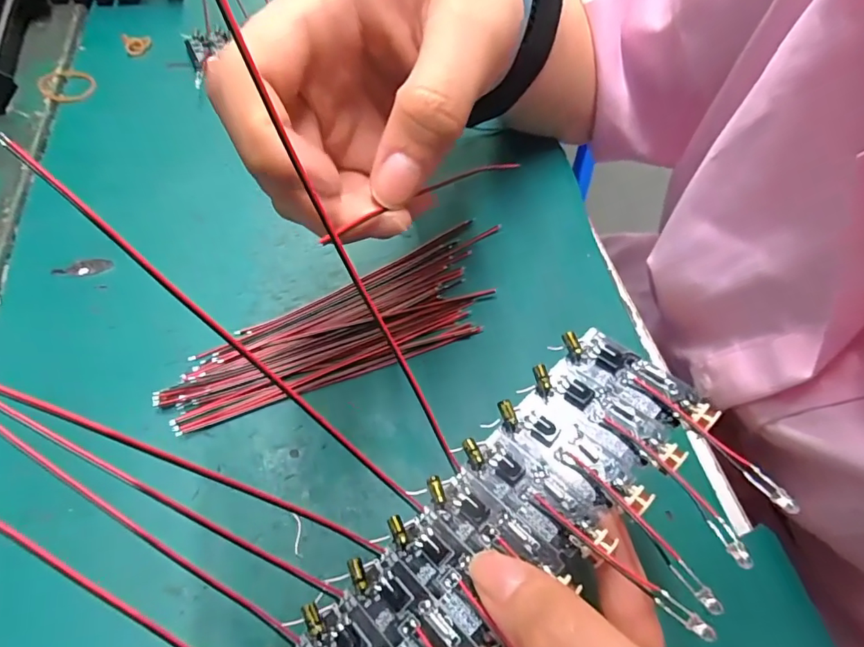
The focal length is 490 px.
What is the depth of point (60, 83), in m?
0.307
